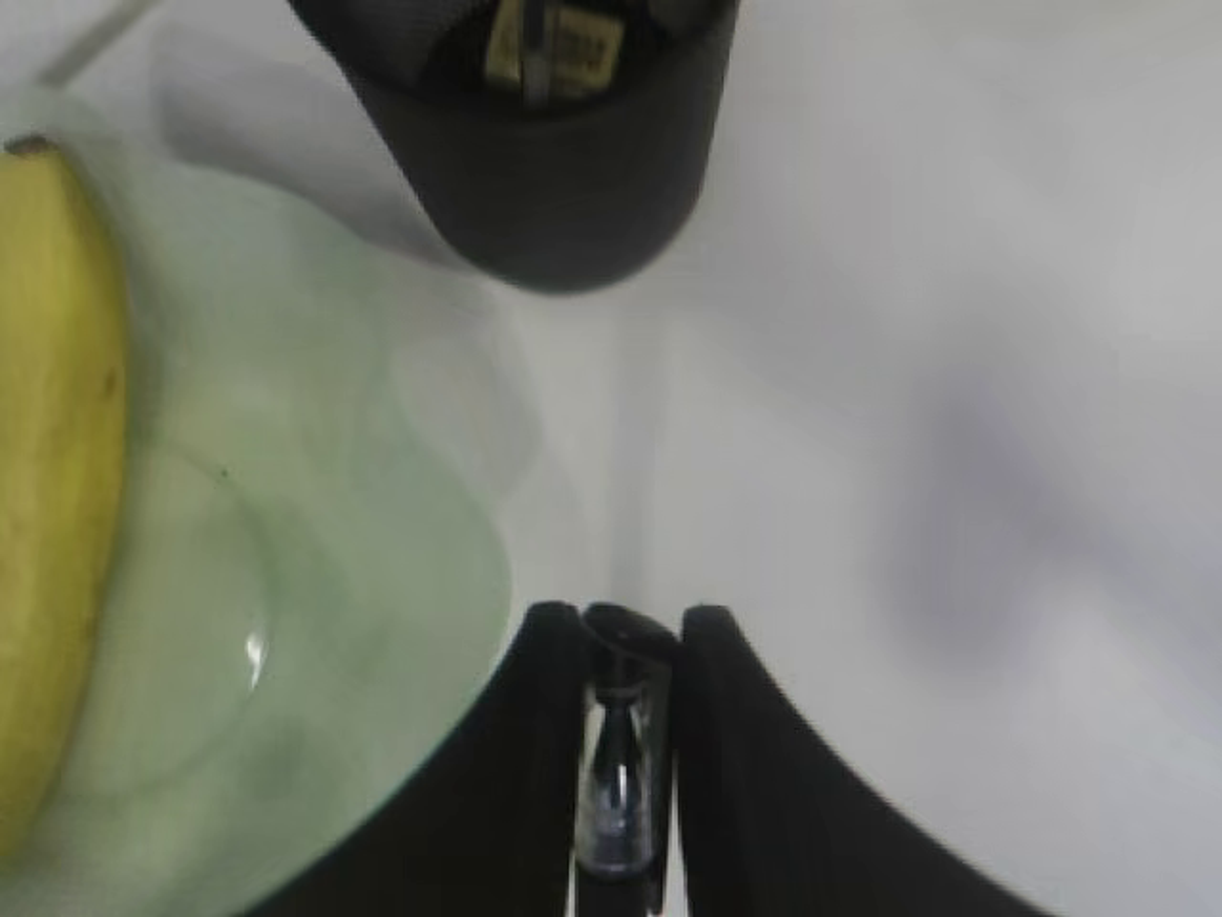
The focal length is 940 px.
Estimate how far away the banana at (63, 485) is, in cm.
21.8
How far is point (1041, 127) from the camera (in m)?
0.25
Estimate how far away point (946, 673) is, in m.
0.24
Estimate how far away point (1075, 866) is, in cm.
23.1
